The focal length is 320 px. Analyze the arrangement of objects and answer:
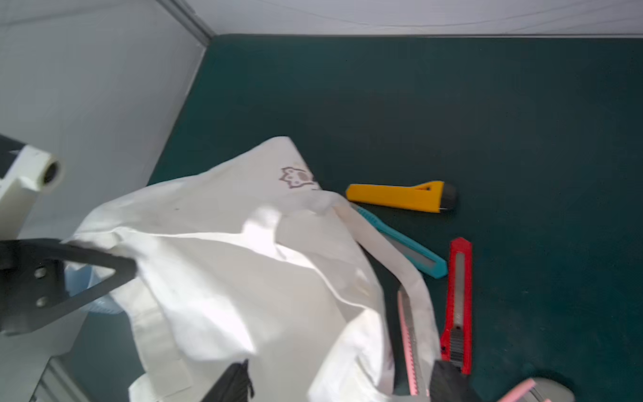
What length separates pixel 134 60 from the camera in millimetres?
657

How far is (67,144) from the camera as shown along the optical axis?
0.608 m

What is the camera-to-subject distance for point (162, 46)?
0.689 metres

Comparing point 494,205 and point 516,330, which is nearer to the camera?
point 516,330

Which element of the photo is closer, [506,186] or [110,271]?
[110,271]

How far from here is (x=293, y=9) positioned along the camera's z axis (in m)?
0.586

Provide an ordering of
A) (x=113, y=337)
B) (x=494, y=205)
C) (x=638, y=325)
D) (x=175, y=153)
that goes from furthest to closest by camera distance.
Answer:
(x=175, y=153) > (x=113, y=337) > (x=494, y=205) > (x=638, y=325)

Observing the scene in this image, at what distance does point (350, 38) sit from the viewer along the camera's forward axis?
0.584 meters

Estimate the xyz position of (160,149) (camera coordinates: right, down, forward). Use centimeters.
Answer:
(-36.9, -11.1, 74.0)

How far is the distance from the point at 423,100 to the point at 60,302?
475mm

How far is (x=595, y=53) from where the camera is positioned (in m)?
0.393

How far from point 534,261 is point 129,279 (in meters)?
0.409

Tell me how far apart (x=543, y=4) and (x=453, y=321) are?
38.3 centimetres

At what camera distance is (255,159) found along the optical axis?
0.953 feet

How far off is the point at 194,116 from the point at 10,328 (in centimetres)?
55.0

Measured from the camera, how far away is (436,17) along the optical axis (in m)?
0.479

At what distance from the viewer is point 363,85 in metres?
0.536

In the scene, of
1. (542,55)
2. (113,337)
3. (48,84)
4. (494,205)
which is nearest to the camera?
(494,205)

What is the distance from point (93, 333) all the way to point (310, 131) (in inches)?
22.21

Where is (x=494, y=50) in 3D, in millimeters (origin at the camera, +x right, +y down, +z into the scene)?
(248, -202, 453)

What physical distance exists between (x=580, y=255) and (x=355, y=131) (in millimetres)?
326

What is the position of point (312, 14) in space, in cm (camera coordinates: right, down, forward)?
(-1.6, -31.3, 57.6)
